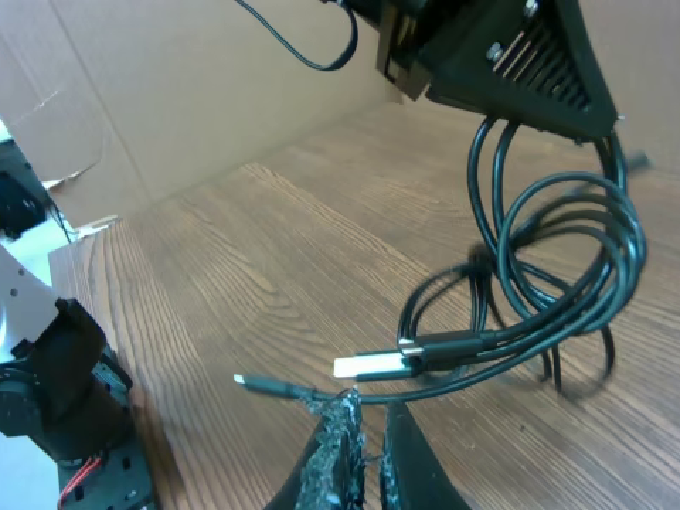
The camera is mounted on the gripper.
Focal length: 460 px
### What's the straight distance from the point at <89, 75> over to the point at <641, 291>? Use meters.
0.905m

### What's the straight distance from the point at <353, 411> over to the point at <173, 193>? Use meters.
0.972m

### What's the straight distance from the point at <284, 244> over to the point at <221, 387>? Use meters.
0.267m

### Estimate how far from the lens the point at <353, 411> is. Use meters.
0.085m

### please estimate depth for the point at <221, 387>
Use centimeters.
50.9cm

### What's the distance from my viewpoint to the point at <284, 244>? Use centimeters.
71.8cm

